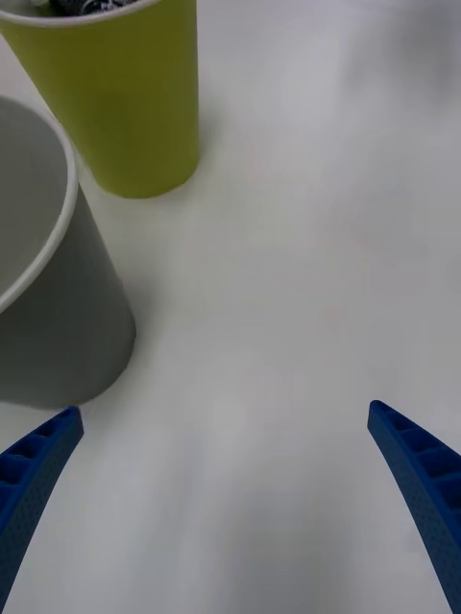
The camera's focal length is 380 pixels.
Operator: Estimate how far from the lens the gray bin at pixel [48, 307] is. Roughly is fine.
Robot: 23 centimeters
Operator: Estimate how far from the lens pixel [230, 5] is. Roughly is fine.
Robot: 68 centimeters
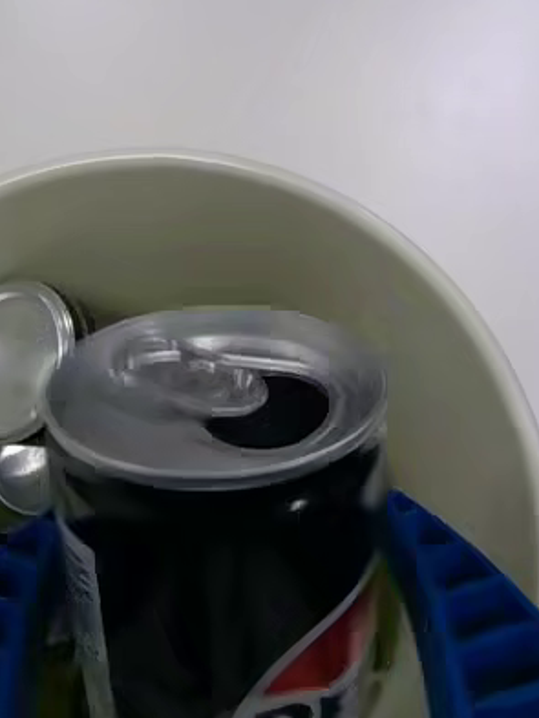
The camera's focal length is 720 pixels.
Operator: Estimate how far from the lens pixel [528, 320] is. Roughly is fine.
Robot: 45 centimeters
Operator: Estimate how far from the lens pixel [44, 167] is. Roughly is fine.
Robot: 20 centimeters
